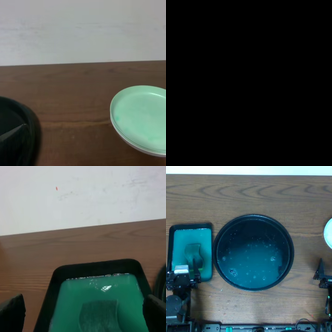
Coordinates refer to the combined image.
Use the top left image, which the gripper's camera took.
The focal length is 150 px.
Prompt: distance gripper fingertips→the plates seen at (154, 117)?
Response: 27.1 cm in a straight line.

